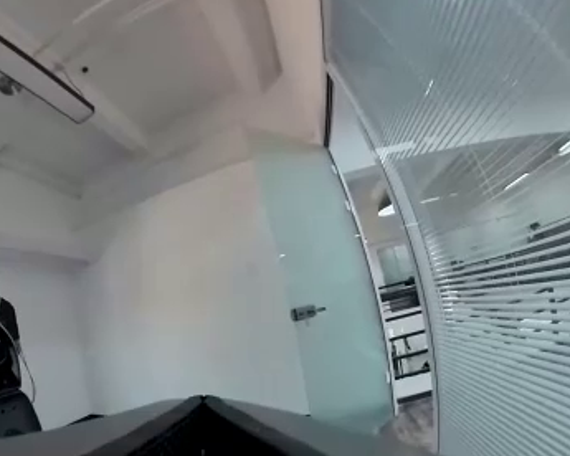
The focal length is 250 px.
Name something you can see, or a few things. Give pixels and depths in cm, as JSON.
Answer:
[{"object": "pale green panel", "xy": [314, 293], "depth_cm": 160.1}]

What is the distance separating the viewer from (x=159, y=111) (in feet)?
8.307

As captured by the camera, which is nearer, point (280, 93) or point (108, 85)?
point (108, 85)

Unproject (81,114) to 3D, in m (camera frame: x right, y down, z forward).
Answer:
(-1.472, -0.964, 1.473)

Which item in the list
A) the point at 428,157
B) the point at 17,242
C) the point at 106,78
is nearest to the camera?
the point at 428,157

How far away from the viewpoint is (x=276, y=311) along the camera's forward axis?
2062 mm

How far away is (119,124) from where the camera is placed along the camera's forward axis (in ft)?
7.211

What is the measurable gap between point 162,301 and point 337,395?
5.762ft

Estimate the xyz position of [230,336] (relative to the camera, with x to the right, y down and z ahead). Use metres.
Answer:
(-0.448, 0.950, 2.027)

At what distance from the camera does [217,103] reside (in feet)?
9.240

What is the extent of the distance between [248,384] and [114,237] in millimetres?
2144

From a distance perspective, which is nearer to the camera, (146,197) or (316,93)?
(316,93)

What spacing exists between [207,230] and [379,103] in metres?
1.759

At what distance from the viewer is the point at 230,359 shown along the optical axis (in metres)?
1.972

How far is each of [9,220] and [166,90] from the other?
85.69 inches

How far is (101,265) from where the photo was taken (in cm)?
231.1

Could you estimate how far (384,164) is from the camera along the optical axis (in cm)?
123.1

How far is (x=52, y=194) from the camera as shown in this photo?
2.246 metres
